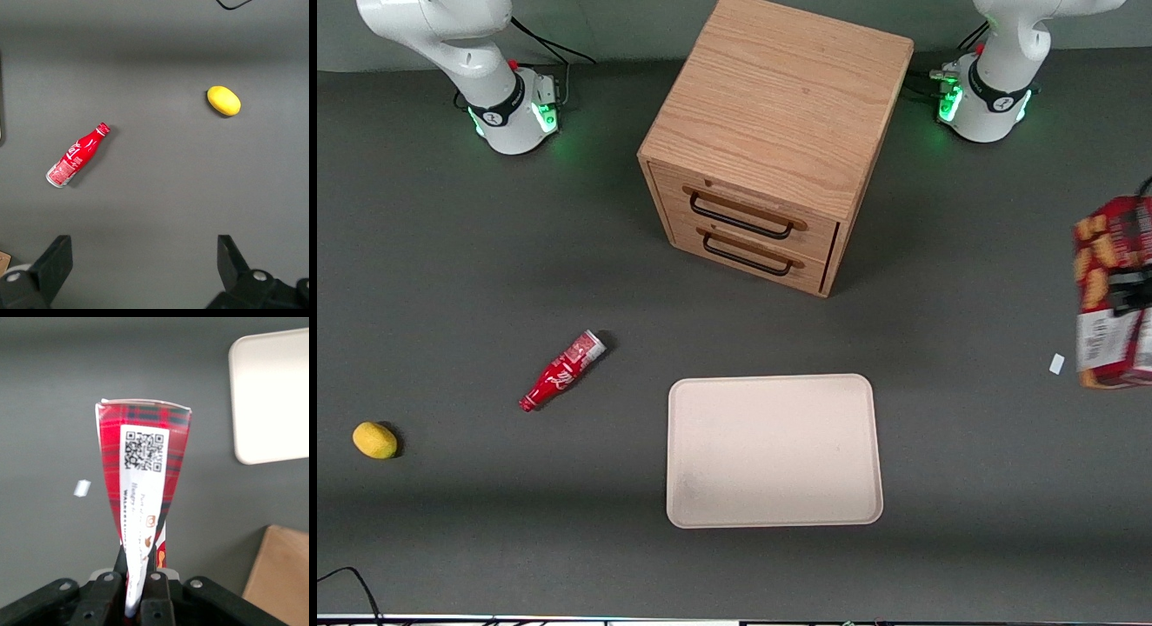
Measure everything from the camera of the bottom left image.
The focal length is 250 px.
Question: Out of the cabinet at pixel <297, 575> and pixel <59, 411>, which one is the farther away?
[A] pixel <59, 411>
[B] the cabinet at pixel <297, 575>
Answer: [A] pixel <59, 411>

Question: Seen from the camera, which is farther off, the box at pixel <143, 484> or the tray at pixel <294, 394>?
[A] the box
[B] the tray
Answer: [B] the tray

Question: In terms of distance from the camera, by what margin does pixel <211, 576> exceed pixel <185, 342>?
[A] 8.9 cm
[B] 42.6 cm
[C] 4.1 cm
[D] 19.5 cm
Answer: [A] 8.9 cm

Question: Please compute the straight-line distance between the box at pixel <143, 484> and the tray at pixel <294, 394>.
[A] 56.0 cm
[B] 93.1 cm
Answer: [A] 56.0 cm

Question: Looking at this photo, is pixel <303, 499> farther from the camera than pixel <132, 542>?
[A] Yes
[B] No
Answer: [A] Yes

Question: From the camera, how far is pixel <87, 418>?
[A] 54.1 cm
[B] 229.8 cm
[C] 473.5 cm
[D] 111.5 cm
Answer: [A] 54.1 cm

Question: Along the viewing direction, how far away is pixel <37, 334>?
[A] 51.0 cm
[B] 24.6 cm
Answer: [A] 51.0 cm

